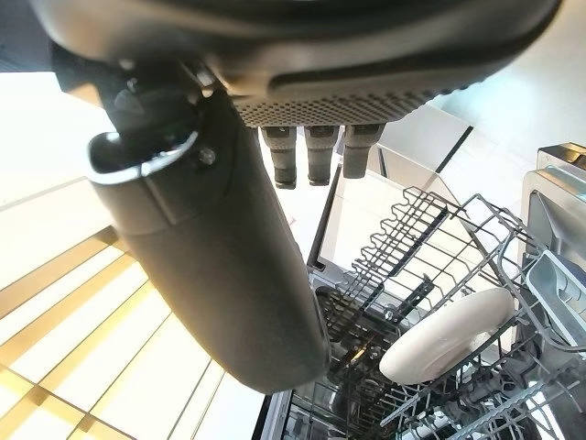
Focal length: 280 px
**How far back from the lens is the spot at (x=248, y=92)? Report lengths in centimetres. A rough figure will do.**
About 6 centimetres from the camera.

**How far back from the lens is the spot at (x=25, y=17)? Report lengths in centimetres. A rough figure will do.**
I'd say 17 centimetres.

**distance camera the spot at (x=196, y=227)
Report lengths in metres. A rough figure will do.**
0.06 metres, roughly.

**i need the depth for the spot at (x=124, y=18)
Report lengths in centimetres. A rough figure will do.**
4 centimetres, roughly.

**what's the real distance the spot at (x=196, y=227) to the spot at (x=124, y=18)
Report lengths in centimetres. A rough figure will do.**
Around 3 centimetres.

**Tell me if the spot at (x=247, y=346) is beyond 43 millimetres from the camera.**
yes

